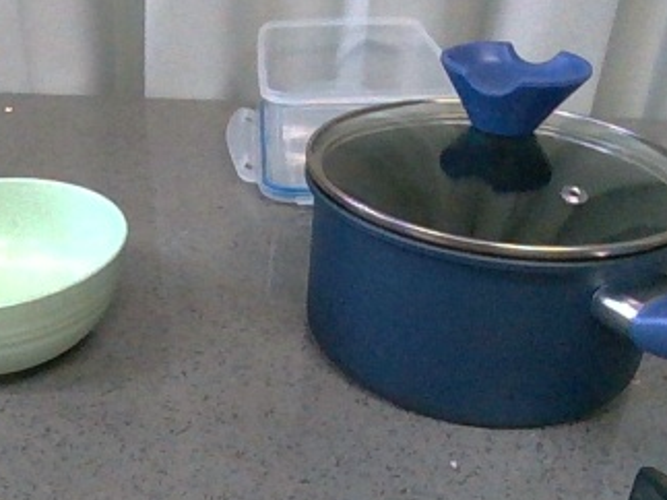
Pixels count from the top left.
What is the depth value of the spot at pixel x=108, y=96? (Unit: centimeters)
approximately 76.0 centimeters
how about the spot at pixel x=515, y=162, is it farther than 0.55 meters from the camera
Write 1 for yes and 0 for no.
0
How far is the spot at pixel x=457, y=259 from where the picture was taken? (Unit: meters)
approximately 0.324 meters
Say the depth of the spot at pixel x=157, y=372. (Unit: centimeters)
approximately 38.2 centimeters
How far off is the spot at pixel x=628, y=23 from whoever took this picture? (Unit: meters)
approximately 0.770 meters
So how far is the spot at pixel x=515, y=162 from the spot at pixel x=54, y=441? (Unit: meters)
approximately 0.235 meters
